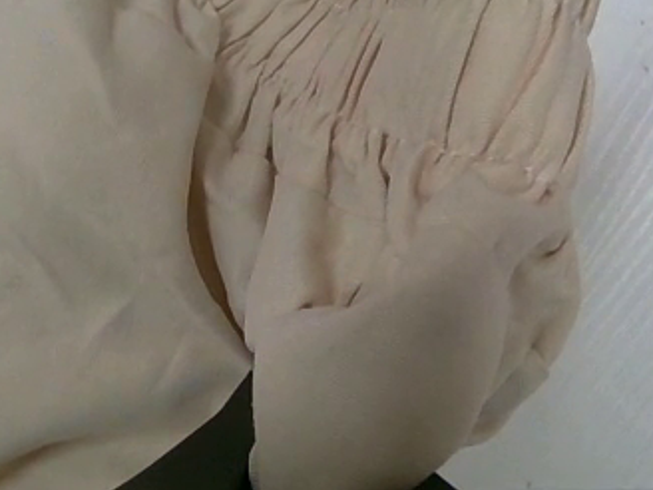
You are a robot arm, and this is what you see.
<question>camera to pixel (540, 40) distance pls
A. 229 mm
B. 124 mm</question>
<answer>B</answer>
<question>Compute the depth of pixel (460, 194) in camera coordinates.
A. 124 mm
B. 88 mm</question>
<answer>A</answer>
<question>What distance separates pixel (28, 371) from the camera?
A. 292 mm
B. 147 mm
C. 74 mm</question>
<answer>B</answer>
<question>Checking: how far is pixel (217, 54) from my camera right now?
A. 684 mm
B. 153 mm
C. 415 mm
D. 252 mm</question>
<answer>B</answer>
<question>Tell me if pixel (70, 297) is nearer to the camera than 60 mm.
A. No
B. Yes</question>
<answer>A</answer>
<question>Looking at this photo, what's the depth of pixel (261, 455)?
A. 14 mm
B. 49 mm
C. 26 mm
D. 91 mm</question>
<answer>D</answer>
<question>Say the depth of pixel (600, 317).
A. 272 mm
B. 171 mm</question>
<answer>B</answer>
